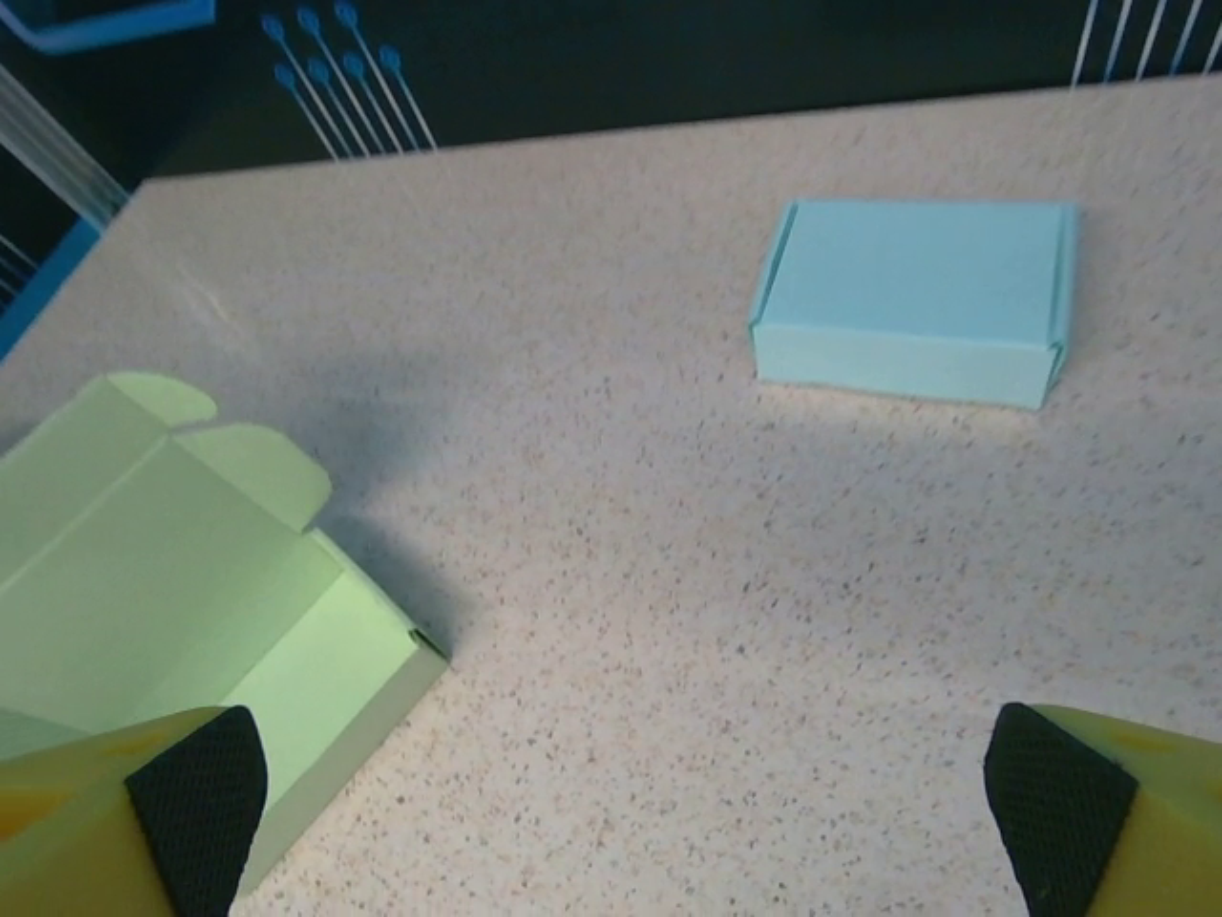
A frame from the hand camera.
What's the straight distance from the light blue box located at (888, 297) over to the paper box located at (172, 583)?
39.0 centimeters
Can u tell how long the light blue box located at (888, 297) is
15.5 centimeters
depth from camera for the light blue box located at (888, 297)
39.0 centimeters
